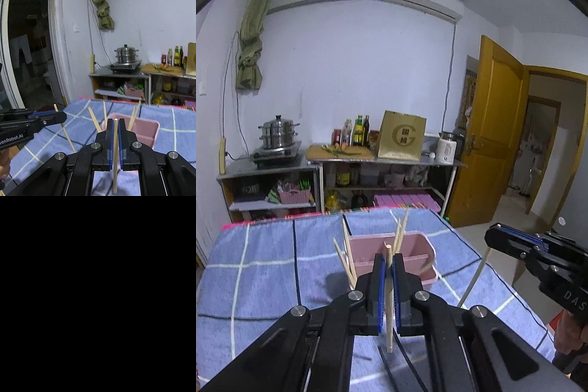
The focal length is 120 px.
* **more distant: the pink divided utensil holder at <145, 129> or the spot at pixel <154, 0>:** the spot at pixel <154, 0>
* **depth of the spot at pixel <156, 11>:** 41.0in
* **depth margin the spot at pixel <97, 16> over the spot at pixel <85, 156>:** 51.7in
* **the pink divided utensil holder at <145, 129> distance from the spot at pixel <25, 98>:** 137.7in
* **the spot at pixel <165, 60> observed depth:** 49.2in
